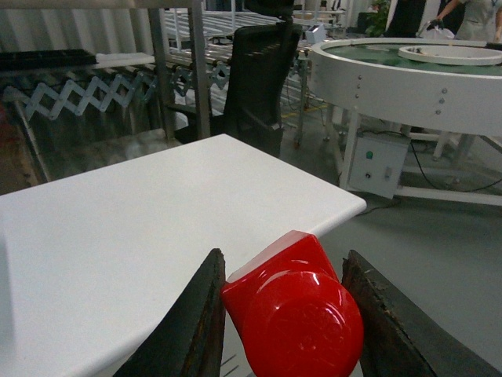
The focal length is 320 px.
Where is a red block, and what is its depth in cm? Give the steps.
Location: (294, 322)
Edge pixels: (244, 349), (345, 288)
Apparent size = √((345 - 244)² + (349 - 288)²) = 118 px
True size ≈ 2.7 cm
Depth = focal length × true size / apparent size = 320 × 2.7 / 118 = 7.3 cm
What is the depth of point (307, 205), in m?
0.615
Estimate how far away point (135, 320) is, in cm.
38.8
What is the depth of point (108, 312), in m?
0.397
